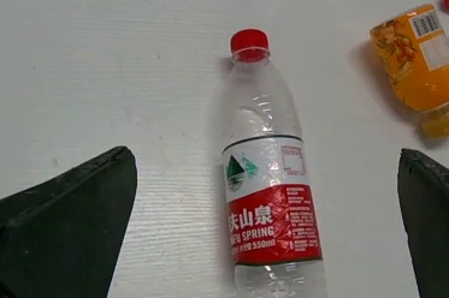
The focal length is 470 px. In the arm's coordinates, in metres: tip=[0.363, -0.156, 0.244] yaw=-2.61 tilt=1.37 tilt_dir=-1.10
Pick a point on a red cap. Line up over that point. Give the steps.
Red cap: at (252, 42)
Going straight down, the gripper lands at: (178, 264)
Offset right in the image ~ 0.036 m
Offset up in the image ~ 0.169 m
Image right, in the arm's axes = (cos(yaw), sin(yaw)) = (cos(-2.61), sin(-2.61)) = (-0.862, -0.507)
Image up, in the arm's axes = (-sin(yaw), cos(yaw)) = (0.507, -0.862)
Move = offset right * image right + offset up * image up = 0.036 * (-0.862, -0.507) + 0.169 * (0.507, -0.862) = (0.055, -0.164) m
Goal = tip + move = (0.363, -0.156) + (0.055, -0.164) = (0.418, -0.320) m
Distance to move = sqrt(0.055**2 + (-0.164)**2) = 0.173 m
Lined up already (within 0.02 m)? 0.173 >= 0.02, so no
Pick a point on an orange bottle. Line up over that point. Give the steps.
Orange bottle: at (413, 46)
Going straight down, the gripper lands at: (178, 264)
Offset right in the image ~ 0.174 m
Offset up in the image ~ 0.182 m
Image right, in the arm's axes = (cos(yaw), sin(yaw)) = (cos(-2.61), sin(-2.61)) = (-0.862, -0.507)
Image up, in the arm's axes = (-sin(yaw), cos(yaw)) = (0.507, -0.862)
Move = offset right * image right + offset up * image up = 0.174 * (-0.862, -0.507) + 0.182 * (0.507, -0.862) = (-0.058, -0.245) m
Goal = tip + move = (0.363, -0.156) + (-0.058, -0.245) = (0.305, -0.401) m
Distance to move = sqrt((-0.058)**2 + (-0.245)**2) = 0.252 m
Lined up already (within 0.02 m)? 0.252 >= 0.02, so no
